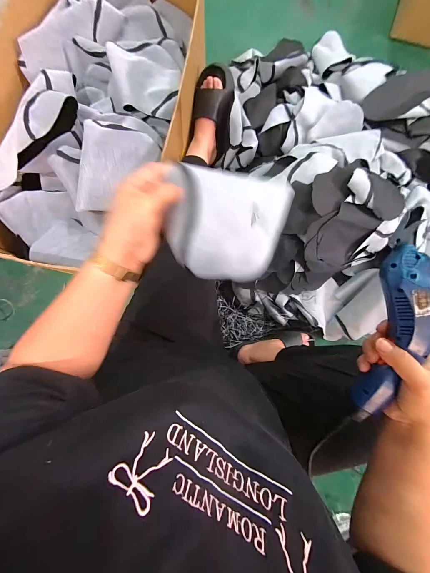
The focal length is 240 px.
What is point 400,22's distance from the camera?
0.834 m

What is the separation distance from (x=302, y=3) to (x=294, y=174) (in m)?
0.811

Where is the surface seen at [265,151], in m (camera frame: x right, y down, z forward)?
(0.151, -0.404, 0.706)

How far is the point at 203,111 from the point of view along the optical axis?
68.4 cm

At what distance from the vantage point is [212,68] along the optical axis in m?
0.638

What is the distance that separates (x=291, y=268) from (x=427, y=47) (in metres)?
0.996

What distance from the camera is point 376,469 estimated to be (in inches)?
11.68

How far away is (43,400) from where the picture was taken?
198 millimetres

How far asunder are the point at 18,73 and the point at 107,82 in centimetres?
22.1

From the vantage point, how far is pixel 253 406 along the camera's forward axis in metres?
0.278

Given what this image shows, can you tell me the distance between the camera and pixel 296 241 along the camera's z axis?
0.614m

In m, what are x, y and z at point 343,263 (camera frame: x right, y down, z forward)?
(0.360, -0.063, 0.657)

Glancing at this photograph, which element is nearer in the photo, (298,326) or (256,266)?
(256,266)

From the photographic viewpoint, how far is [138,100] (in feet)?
1.939

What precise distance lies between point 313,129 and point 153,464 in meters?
0.860

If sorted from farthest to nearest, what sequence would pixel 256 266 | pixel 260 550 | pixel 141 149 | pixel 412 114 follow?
pixel 412 114 → pixel 141 149 → pixel 256 266 → pixel 260 550

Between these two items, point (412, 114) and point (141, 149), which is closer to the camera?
point (141, 149)

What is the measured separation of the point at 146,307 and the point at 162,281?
6.9cm

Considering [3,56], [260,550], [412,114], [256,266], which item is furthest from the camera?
[412,114]

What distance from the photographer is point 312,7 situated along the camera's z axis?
2.883ft

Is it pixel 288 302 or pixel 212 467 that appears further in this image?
pixel 288 302

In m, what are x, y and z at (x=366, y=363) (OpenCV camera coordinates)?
(0.191, 0.097, 0.297)

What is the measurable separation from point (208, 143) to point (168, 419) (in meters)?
0.729
